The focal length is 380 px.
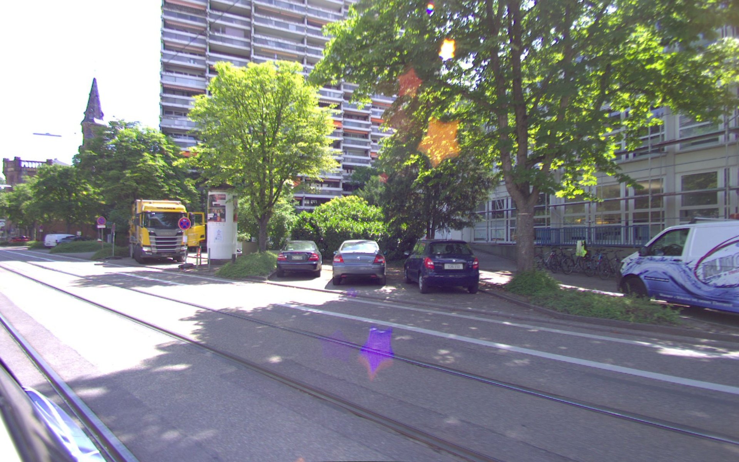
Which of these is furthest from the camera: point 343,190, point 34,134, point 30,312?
point 343,190

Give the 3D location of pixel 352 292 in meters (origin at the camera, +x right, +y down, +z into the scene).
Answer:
(-0.33, 1.83, 11.57)

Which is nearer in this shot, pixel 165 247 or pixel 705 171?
pixel 705 171

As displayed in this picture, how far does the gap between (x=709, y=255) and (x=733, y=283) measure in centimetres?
70

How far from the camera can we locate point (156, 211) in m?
22.3

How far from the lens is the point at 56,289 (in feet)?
38.8

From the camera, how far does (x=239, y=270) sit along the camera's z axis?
15.3 meters

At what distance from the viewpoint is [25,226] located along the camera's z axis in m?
64.6

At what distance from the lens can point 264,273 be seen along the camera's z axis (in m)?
15.2

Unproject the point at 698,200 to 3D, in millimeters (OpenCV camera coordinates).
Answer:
(14005, -1179, 16100)

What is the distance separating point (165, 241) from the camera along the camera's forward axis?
73.3ft

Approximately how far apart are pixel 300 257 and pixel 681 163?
51.0 feet

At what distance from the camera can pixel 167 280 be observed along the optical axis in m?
15.2

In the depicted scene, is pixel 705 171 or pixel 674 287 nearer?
pixel 674 287

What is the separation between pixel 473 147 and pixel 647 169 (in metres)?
8.37

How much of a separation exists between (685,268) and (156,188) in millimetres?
33569

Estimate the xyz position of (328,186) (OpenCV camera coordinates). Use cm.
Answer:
(-528, -611, 5656)

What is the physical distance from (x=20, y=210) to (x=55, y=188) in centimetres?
1594

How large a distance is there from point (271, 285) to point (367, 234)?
781 cm

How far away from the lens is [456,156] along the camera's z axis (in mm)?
17369

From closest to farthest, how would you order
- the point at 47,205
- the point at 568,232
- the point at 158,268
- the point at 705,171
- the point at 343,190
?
1. the point at 705,171
2. the point at 568,232
3. the point at 158,268
4. the point at 47,205
5. the point at 343,190

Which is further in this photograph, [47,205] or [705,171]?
[47,205]

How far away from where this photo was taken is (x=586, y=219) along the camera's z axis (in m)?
21.3
